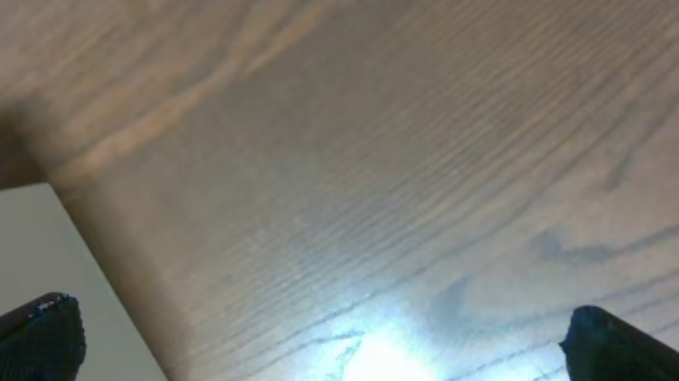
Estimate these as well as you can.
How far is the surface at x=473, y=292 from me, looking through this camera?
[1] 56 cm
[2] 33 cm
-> [2]
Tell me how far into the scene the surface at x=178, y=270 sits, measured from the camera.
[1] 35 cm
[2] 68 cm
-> [1]
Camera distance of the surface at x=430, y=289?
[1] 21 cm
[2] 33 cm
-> [2]
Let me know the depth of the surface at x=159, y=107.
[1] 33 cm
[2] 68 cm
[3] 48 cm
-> [1]
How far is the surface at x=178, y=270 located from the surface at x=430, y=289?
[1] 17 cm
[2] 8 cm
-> [1]
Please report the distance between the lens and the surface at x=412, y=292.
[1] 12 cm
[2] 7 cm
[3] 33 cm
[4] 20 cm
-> [3]
